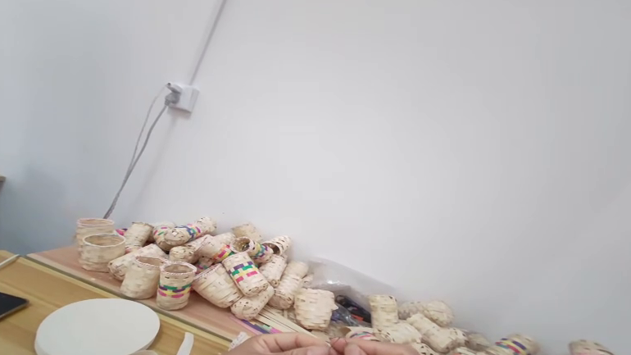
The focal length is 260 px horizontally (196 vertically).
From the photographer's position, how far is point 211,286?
18.33 inches

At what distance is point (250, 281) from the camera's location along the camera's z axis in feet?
1.57

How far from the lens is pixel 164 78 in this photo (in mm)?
820

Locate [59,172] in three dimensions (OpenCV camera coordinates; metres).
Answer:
(-0.942, -0.030, 0.860)

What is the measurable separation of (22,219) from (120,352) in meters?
1.06

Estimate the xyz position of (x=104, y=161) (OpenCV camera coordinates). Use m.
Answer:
(-0.746, -0.075, 0.858)

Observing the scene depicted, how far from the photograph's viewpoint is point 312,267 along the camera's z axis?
74.8 cm

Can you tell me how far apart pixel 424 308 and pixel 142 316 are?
0.68 metres

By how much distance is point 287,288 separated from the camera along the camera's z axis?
58.1 centimetres

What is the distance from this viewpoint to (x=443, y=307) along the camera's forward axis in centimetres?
64.9

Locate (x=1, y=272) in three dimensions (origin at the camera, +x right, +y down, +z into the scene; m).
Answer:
(-0.591, 0.227, 0.364)

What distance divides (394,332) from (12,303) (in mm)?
704

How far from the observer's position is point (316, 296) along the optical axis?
53.5 cm

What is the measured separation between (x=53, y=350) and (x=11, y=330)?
100mm

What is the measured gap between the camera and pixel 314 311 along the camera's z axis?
1.688 ft

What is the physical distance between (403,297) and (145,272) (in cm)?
71.5

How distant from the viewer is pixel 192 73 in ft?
2.75
